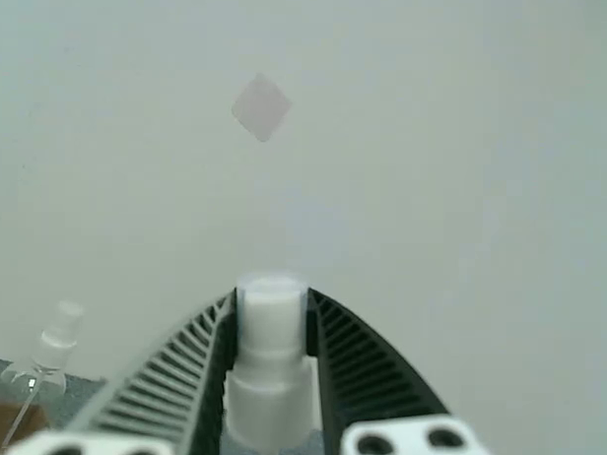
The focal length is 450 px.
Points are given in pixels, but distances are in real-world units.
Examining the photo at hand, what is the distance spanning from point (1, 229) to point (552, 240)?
0.648 m

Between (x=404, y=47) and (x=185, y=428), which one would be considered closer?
(x=185, y=428)

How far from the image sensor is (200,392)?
8.6 cm

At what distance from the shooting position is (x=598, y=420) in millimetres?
641

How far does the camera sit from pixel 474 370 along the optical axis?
0.630 m

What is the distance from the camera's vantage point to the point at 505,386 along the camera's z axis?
648mm

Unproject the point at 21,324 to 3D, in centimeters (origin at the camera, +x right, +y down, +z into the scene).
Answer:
(-31.5, 10.8, 49.5)

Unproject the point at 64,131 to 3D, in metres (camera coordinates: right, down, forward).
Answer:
(-0.239, -0.096, 0.444)

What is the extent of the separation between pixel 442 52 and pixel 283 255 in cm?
29.4

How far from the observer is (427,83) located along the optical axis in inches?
20.20

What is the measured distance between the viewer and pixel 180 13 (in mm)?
431

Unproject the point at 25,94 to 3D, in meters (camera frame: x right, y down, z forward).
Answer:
(-0.269, -0.129, 0.427)

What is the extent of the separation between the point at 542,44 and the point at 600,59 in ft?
0.225

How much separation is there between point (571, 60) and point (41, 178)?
23.22 inches

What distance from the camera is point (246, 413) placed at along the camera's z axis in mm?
124

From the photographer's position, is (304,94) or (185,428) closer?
(185,428)

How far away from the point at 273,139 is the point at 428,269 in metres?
0.262

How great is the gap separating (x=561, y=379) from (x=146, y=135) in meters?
0.628

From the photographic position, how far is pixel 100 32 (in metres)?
0.421

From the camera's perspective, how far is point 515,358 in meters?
0.637
